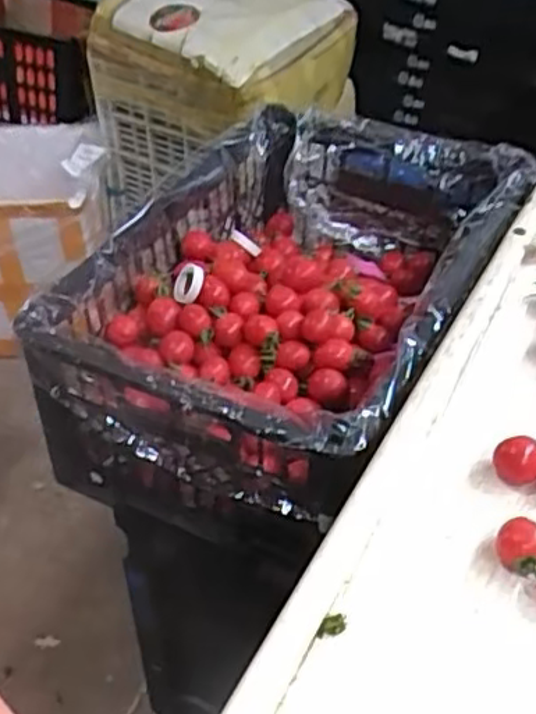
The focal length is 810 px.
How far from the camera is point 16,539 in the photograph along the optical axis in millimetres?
1358

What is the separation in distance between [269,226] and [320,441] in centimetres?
47.6

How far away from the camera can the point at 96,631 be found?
1.23 metres

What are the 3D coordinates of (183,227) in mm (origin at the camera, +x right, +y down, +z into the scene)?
(-83, -125, 792)

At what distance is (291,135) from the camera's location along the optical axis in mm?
877

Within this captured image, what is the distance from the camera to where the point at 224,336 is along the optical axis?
0.71 meters

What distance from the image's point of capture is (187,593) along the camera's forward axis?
2.522ft

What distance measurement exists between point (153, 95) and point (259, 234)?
2.516ft

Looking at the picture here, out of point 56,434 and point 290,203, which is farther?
point 290,203

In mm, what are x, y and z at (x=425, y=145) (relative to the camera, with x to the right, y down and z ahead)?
(158, -212, 840)

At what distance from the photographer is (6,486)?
1422 mm

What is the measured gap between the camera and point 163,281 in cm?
73.8

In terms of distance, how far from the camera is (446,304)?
0.63 m

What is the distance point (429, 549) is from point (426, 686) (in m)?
0.08

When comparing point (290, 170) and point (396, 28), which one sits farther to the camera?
point (396, 28)

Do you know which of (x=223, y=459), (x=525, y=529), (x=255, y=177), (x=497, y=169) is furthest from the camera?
(x=255, y=177)

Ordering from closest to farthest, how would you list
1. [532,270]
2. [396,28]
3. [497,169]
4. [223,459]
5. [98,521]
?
1. [223,459]
2. [532,270]
3. [497,169]
4. [98,521]
5. [396,28]

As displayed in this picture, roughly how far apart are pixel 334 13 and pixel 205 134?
15.12 inches

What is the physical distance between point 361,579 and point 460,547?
6.5 centimetres

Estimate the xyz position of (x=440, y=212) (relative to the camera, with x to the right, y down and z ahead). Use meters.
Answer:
(0.184, -0.154, 0.889)

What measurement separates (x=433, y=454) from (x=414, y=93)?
1.45m

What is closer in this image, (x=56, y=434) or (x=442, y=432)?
(x=442, y=432)

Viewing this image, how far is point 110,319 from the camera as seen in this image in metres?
0.71
